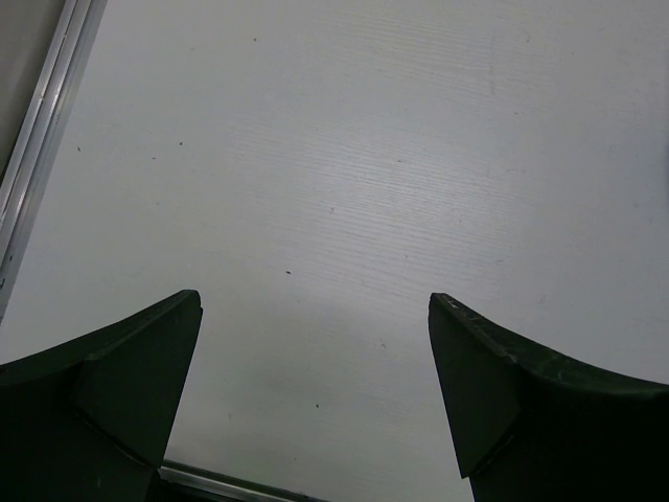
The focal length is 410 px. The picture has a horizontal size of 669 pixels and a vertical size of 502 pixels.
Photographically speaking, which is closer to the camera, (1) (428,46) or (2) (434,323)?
(2) (434,323)

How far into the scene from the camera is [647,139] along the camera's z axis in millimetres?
366

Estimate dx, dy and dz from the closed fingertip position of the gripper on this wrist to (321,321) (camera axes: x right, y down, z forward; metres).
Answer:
(0.001, 0.040, 0.201)

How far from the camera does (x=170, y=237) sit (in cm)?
36.0

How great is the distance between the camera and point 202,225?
361 mm

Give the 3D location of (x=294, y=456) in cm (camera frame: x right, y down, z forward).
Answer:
(-2.7, 16.7, 33.8)

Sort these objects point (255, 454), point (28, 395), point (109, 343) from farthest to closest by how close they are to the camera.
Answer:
point (255, 454) > point (109, 343) > point (28, 395)

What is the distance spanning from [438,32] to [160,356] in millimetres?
384

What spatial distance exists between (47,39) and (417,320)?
45.5cm

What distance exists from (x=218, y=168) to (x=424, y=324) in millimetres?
226

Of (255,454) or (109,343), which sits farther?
(255,454)

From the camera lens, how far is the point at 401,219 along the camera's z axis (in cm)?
35.9

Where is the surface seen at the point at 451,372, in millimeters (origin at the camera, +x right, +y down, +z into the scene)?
(37, 35, 122)

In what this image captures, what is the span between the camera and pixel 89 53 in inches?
15.40

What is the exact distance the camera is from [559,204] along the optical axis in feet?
1.180

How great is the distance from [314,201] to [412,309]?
0.414 ft

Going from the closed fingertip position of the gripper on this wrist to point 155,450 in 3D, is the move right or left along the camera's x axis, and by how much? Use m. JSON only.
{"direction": "left", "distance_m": 0.043}

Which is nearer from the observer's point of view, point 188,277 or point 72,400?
point 72,400

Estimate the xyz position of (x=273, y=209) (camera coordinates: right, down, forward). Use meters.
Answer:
(-0.047, -0.040, 0.361)

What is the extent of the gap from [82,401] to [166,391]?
42mm

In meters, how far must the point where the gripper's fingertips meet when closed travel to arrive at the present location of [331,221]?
0.216

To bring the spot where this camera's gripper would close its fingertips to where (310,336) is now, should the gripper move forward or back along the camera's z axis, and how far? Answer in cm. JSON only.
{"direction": "forward", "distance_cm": 19.9}

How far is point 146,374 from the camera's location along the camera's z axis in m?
0.108

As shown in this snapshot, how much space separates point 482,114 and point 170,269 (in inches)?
12.21

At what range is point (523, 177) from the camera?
0.363 metres

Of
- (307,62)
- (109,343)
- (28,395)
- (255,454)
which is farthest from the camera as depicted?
(307,62)

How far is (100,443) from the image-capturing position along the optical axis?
88 mm
